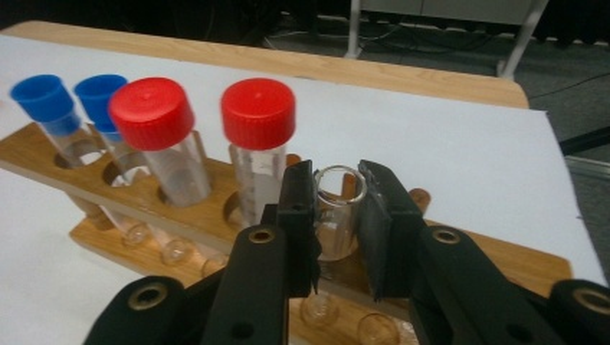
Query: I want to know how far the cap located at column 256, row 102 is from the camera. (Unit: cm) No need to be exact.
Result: 8 cm or so.
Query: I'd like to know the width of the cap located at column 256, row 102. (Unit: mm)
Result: About 19 mm, judging by the image.
